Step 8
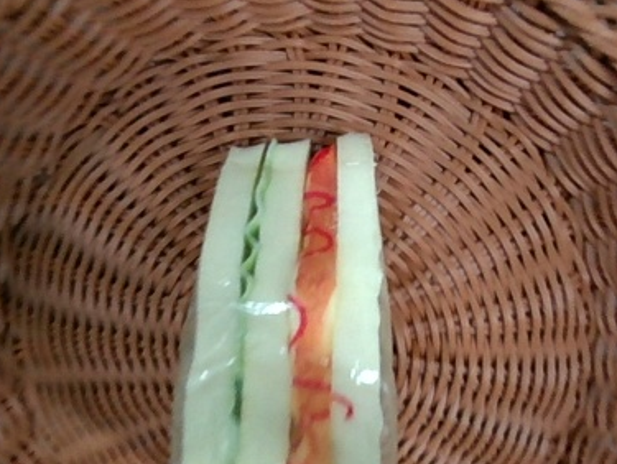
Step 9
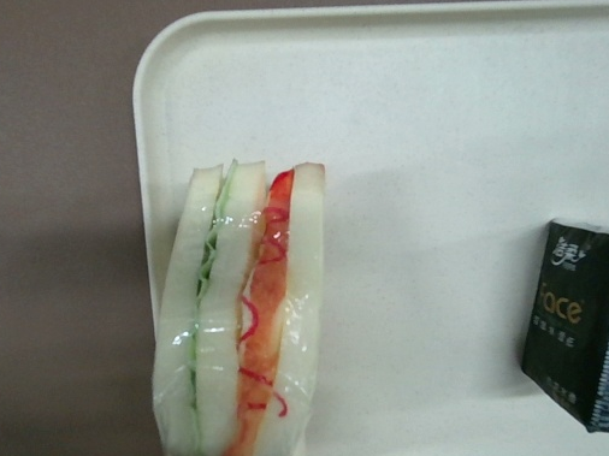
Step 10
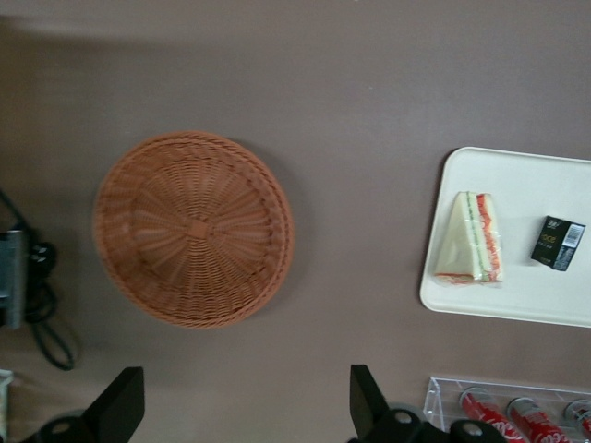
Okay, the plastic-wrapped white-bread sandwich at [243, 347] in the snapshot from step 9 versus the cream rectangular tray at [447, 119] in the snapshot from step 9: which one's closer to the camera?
The plastic-wrapped white-bread sandwich
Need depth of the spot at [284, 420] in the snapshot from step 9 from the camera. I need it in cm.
~11.5 cm
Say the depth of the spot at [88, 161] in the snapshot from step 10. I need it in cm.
~55.3 cm
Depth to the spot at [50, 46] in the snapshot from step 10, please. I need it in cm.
~51.9 cm
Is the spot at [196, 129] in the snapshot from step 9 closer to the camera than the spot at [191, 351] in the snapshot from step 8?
Nope
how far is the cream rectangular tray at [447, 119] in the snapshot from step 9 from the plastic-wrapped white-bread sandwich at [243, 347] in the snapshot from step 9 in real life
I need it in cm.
~14.1 cm
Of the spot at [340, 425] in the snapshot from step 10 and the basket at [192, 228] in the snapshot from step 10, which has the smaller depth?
The basket at [192, 228] in the snapshot from step 10
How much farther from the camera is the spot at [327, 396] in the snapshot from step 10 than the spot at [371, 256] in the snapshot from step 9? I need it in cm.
42.2 cm
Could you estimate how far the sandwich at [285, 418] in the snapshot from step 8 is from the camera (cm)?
~15.2 cm
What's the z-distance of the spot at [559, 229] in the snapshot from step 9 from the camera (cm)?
~20.6 cm
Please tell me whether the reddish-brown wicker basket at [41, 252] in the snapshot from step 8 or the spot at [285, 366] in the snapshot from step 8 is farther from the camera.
The reddish-brown wicker basket at [41, 252] in the snapshot from step 8
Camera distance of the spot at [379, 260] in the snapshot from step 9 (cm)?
~21.3 cm
